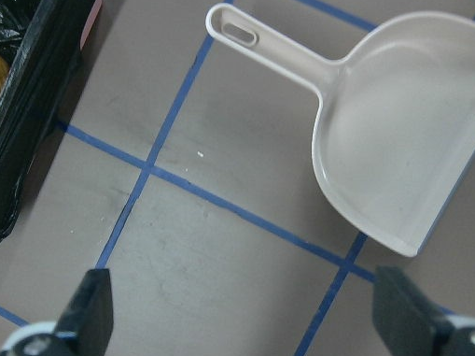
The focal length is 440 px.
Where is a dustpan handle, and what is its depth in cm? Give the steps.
Position in the image: (229, 25)
Edge pixels: (208, 11), (332, 83)
Size in the image = sqrt((332 - 208)**2 + (83 - 11)**2) = 143 px
True size ~ 14.0 cm
Distance = focal length * true size / size in the image = 440 * 14.0 / 143 = 43.1 cm
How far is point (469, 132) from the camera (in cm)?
44.1
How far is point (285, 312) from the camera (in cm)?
47.4
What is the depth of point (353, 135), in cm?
45.7
